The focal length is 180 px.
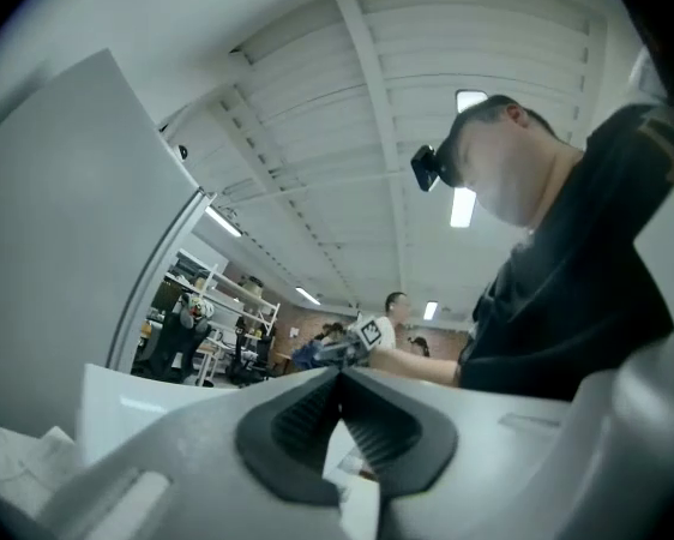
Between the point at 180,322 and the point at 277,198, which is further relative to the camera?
the point at 277,198

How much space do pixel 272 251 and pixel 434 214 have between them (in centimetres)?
303.6

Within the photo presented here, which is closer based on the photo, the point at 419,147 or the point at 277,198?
the point at 419,147

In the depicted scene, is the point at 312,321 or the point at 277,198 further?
the point at 312,321

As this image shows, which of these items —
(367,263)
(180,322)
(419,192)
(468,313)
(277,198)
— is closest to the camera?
(180,322)

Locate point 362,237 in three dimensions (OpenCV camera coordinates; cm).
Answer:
(36.9, -47.3, 257.1)

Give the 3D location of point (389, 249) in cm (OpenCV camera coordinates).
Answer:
(77.3, -31.5, 264.5)

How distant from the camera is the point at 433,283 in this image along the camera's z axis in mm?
3138

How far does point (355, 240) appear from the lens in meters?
2.68

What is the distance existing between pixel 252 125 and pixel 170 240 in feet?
5.62

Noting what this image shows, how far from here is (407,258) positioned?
2741mm

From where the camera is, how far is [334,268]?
11.821 feet

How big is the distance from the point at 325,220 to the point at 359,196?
25.68 inches

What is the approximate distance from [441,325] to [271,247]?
14.381 ft

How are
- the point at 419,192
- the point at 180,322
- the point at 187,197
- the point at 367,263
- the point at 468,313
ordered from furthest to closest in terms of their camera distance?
the point at 468,313 → the point at 367,263 → the point at 419,192 → the point at 180,322 → the point at 187,197

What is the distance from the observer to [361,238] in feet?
8.49

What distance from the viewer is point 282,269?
14.039 ft

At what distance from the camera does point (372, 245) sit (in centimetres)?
268.0

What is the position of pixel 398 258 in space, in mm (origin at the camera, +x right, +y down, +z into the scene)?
(892, -169, 2561)

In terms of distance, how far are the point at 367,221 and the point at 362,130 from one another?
44.30 inches

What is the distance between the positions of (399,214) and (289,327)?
4137mm

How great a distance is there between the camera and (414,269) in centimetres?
292.6

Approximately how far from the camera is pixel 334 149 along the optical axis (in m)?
1.50
